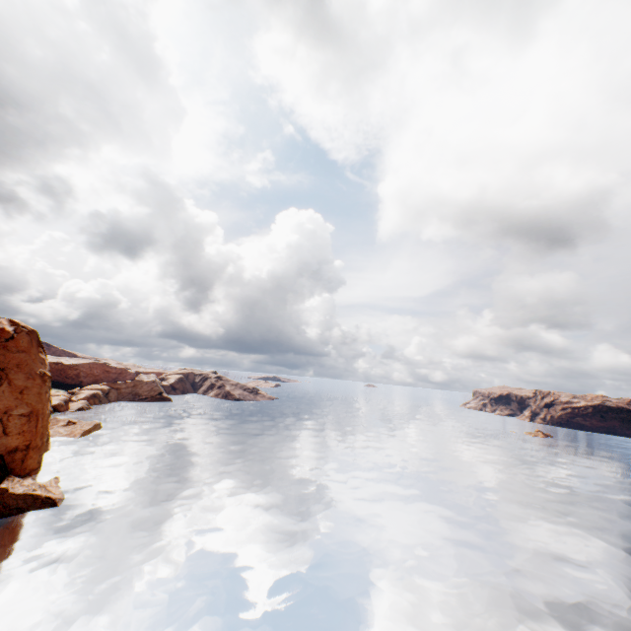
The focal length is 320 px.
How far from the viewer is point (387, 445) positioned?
245 ft

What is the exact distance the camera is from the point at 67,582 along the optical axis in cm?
2255

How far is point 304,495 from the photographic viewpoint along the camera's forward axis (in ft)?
136

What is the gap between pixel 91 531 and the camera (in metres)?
28.9

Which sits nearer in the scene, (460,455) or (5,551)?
(5,551)

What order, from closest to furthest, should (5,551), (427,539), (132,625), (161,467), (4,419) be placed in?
1. (132,625)
2. (5,551)
3. (427,539)
4. (4,419)
5. (161,467)

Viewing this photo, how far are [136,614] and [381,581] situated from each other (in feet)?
58.4

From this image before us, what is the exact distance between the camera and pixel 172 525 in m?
31.1

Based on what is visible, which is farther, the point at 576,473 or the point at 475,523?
the point at 576,473

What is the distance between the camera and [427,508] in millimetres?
40656

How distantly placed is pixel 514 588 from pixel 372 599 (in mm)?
12693

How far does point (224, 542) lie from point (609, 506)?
55941 millimetres

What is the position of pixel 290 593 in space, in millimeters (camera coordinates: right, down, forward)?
(-1865, 20590, 23406)

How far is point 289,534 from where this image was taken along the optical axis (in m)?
31.4

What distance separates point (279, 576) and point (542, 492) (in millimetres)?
47492

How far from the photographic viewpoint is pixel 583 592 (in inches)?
1043

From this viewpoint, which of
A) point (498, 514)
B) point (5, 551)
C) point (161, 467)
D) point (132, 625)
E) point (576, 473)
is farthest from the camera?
point (576, 473)

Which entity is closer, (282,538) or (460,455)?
(282,538)

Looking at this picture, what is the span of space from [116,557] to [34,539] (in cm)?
809

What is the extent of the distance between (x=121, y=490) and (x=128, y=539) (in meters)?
11.9

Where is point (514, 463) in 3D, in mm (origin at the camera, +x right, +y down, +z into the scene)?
(42425, 31687, 67375)

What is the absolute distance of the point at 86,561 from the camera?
24.9 meters

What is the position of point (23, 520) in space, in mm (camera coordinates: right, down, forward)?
(-27710, 19392, 29906)
